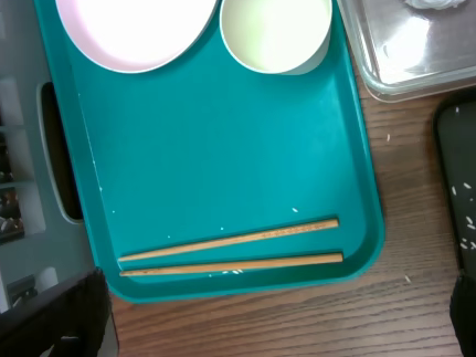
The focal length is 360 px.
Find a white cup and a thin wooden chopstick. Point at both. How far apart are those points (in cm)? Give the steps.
White cup: pixel (277, 7), depth: about 24.1 cm
Thin wooden chopstick: pixel (329, 223), depth: about 32.1 cm
Offset in the image plane: about 16.7 cm
Depth offset = 32.1 - 24.1 = 8.0 cm
Total distance = sqrt(offset in the image plane^2 + depth offset^2) = sqrt(16.7^2 + 8.0^2) = 18.5 cm
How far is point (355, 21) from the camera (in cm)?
29.7
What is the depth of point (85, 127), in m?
0.39
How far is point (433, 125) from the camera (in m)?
0.29
